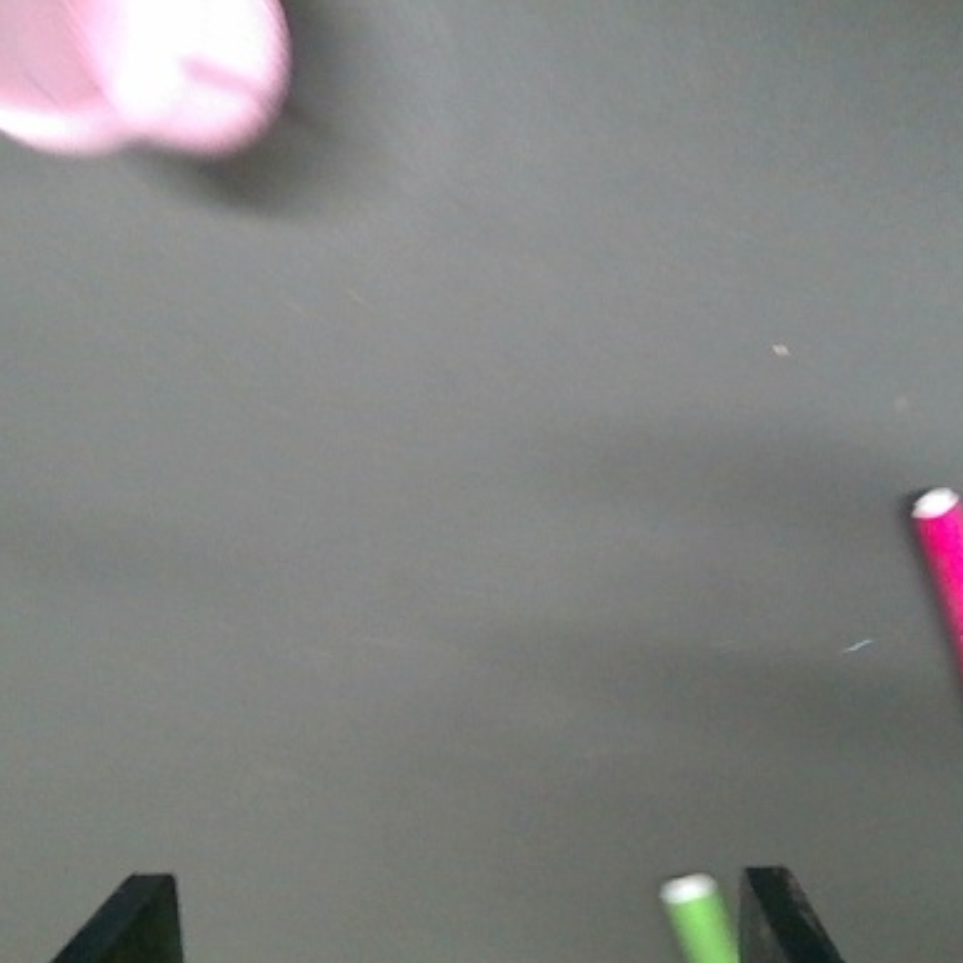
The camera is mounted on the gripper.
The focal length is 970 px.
Pushed sideways the short way to the frame's border, which border does the pink cup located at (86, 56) hit, left or right?
left
Suppose a hand presses on the camera-view left side of the pink cup and shoves it sideways; will the pink cup go toward the gripper or away from the gripper?
toward the gripper
